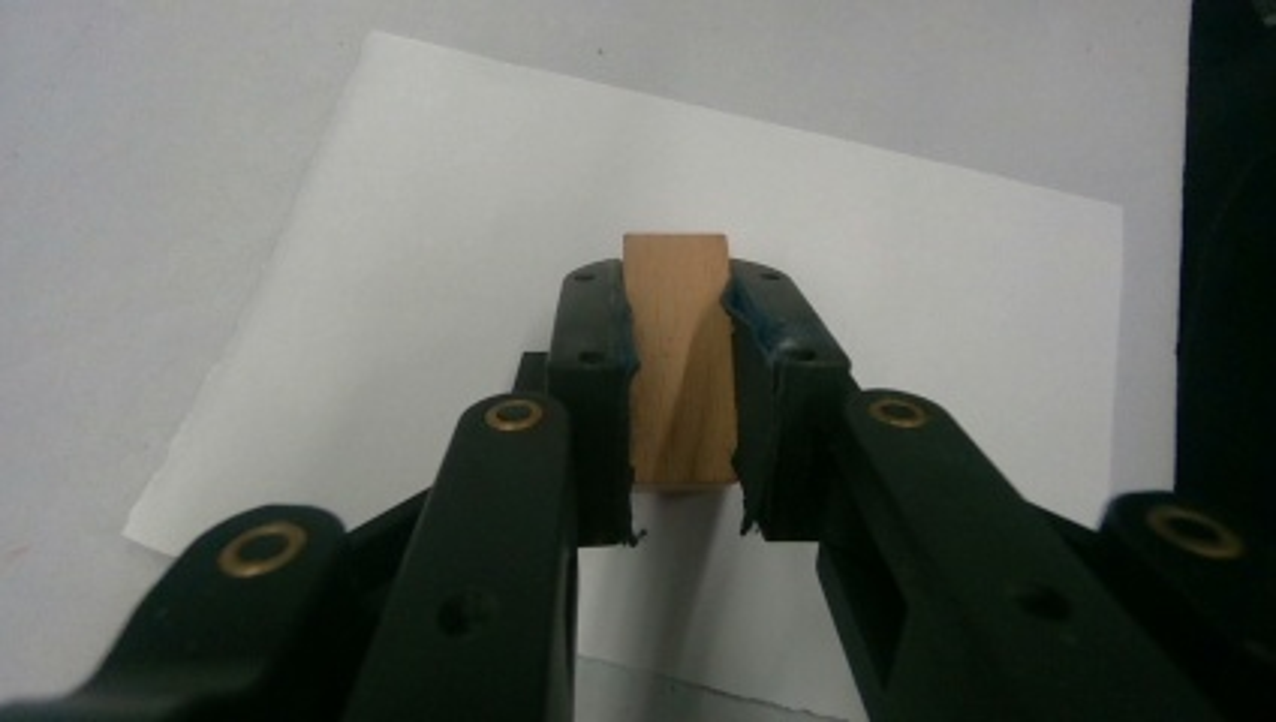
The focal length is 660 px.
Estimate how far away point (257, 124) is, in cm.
12.3
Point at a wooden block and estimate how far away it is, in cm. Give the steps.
Pixel: (675, 263)
Edges: (676, 237), (685, 490)
Size in the image = √((685 - 676)² + (490 - 237)²) = 253 px
Physical size ≈ 3.9 cm
Depth = focal length · physical size / size in the image = 660 · 3.9 / 253 = 10.2 cm
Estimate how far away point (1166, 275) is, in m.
0.119
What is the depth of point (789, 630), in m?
0.103
